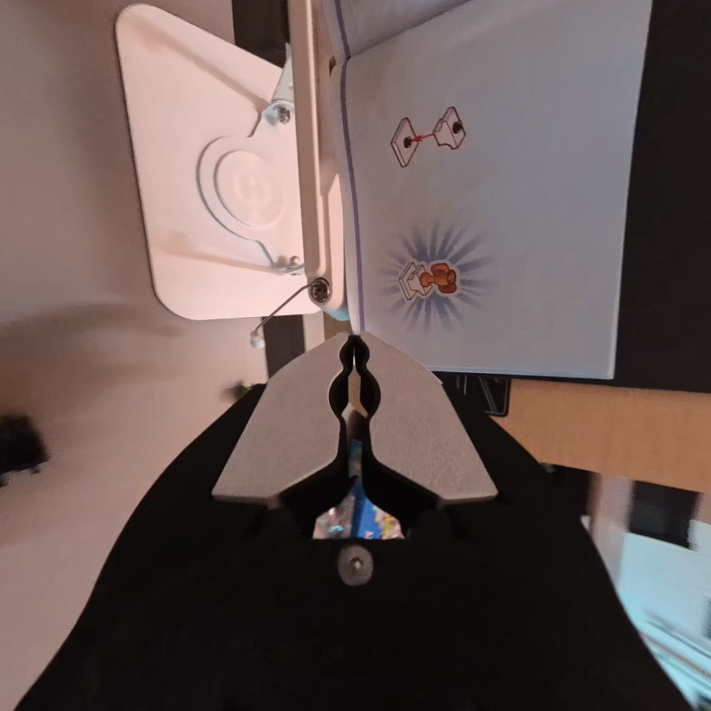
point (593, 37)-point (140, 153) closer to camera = point (593, 37)
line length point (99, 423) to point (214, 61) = 305 mm
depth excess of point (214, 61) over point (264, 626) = 202 mm
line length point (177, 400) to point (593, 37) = 315 mm
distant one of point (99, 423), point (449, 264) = point (99, 423)
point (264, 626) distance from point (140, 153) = 299 mm
